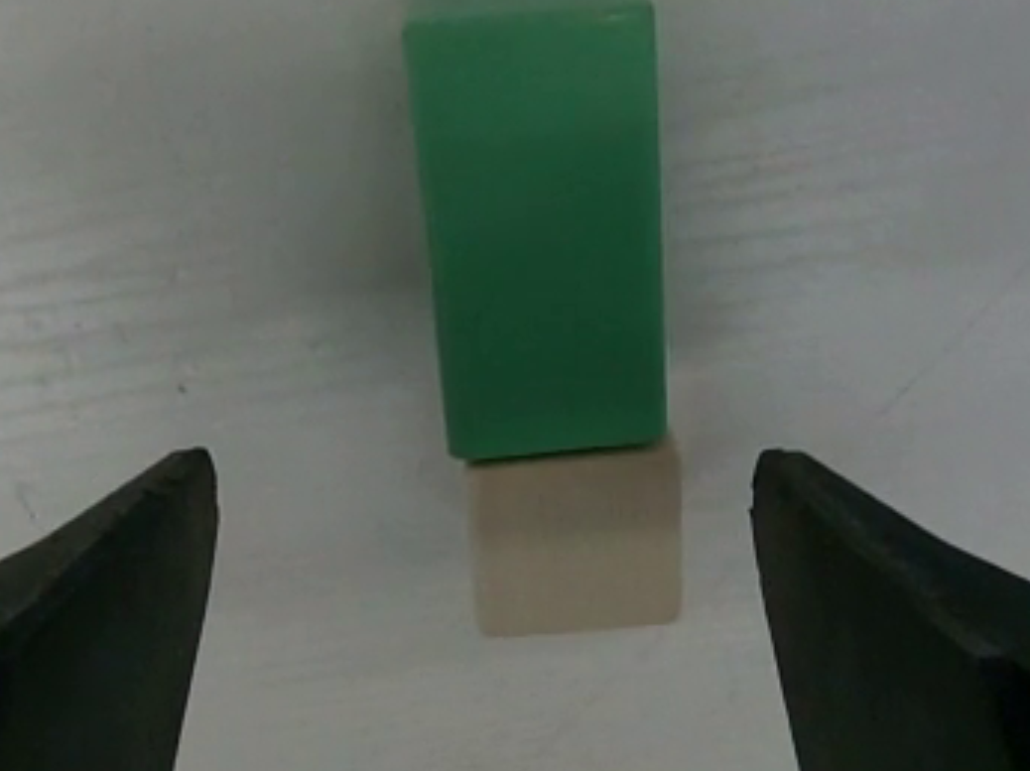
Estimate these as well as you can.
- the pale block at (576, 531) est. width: 3 centimetres
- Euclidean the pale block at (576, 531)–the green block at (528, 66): 7 centimetres
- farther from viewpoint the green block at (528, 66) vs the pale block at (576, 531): The pale block
